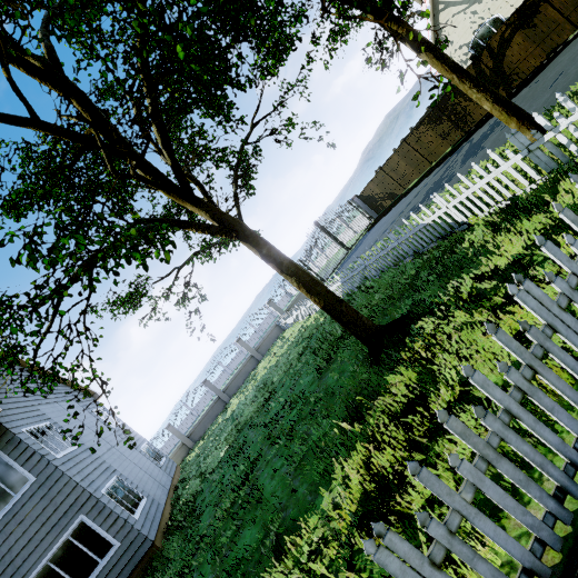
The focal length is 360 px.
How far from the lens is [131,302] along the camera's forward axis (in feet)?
61.3

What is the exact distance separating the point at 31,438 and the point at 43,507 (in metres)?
1.97

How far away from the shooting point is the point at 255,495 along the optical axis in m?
6.84

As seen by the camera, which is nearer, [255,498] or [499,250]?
[499,250]

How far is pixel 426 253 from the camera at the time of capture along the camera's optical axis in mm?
9094

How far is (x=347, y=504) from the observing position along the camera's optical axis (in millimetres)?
4261

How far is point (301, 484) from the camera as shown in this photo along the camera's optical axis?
5507 millimetres

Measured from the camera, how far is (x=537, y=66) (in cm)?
1526

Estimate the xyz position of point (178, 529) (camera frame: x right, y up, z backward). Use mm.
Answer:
(-3248, -7067, -10018)

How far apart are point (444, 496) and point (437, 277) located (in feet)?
19.0

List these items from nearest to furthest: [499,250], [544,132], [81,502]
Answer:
[499,250] → [544,132] → [81,502]

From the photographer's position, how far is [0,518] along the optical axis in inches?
358

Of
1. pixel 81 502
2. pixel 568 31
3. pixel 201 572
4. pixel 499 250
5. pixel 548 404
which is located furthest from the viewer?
pixel 568 31

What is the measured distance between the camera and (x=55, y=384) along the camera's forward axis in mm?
5763

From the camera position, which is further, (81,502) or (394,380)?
(81,502)

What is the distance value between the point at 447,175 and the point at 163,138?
13.0 meters

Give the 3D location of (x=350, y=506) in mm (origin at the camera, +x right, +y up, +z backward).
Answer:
(731, -2593, -4146)

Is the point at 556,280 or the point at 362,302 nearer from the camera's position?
the point at 556,280

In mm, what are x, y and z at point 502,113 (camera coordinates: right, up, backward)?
(4458, 3637, -7756)

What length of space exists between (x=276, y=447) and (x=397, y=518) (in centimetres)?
498

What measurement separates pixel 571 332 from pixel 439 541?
1776 millimetres

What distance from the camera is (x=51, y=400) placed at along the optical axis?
46.2 ft

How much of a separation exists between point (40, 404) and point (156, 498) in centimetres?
563
